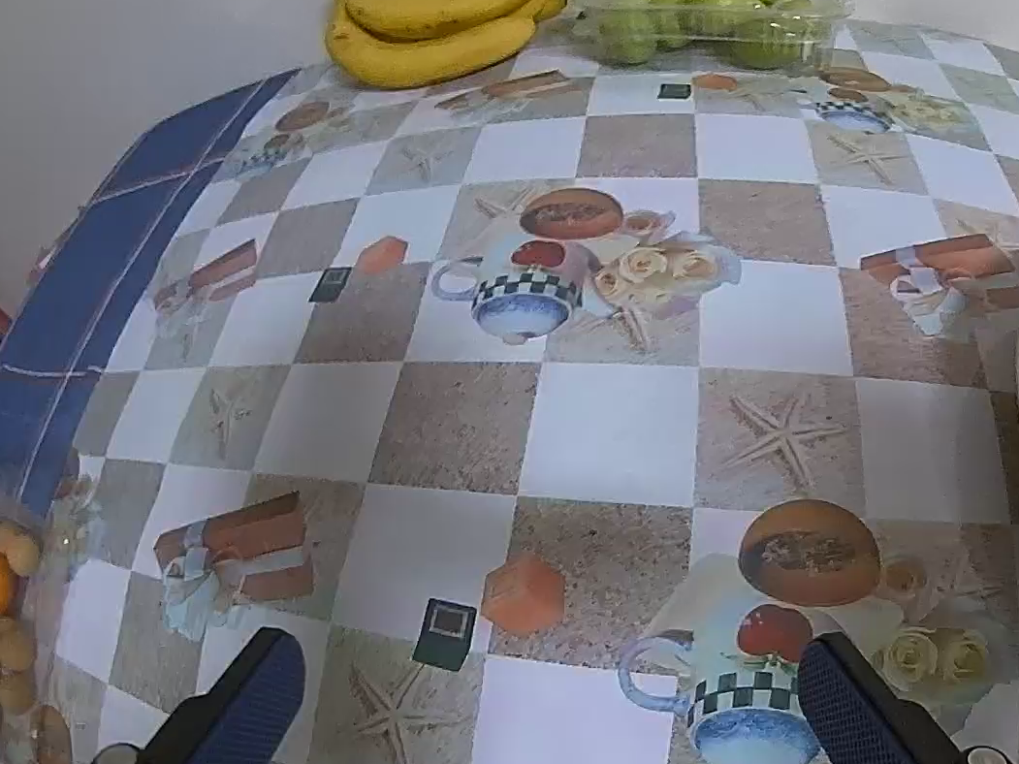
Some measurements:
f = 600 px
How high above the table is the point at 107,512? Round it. About 0 cm.
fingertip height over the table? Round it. About 8 cm.
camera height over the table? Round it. About 21 cm.
